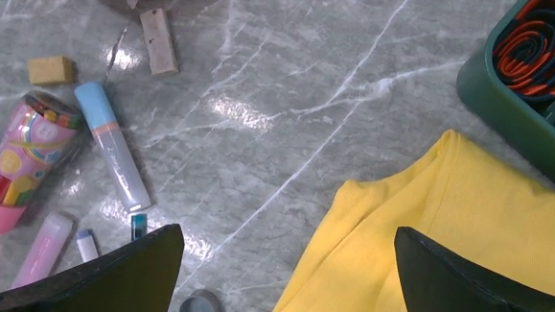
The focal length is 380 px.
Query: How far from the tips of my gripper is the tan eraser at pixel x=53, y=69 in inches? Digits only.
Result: 11.8
